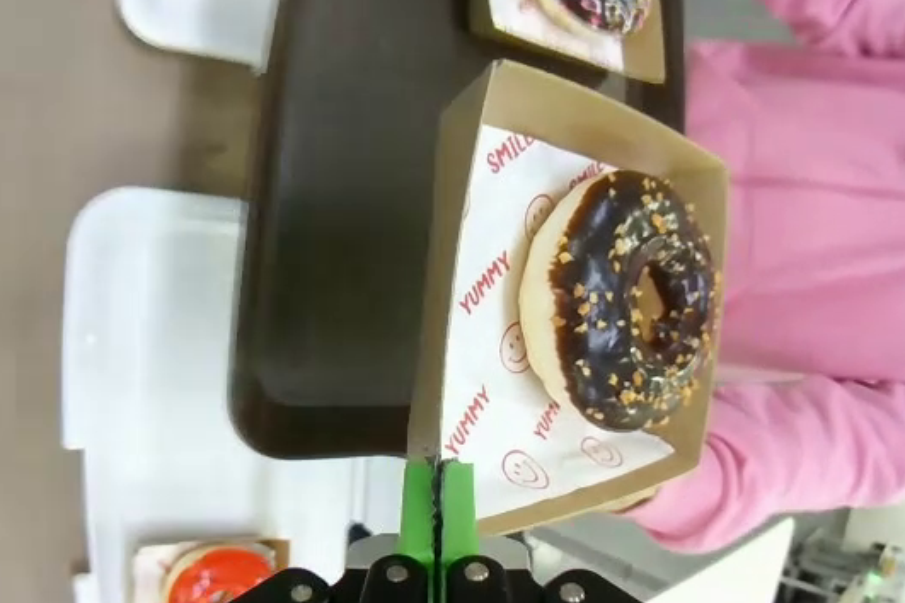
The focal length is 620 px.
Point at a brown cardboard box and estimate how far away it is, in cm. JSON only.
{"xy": [517, 97], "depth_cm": 16.7}
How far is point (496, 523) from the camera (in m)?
0.182
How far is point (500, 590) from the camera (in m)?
0.096
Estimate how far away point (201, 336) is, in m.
0.439
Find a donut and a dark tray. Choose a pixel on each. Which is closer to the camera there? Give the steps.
Donut: pixel (607, 360), depth ≈ 18.2 cm
Dark tray: pixel (377, 50), depth ≈ 28.2 cm
Compare the depths: 18.2 < 28.2
Closer: donut
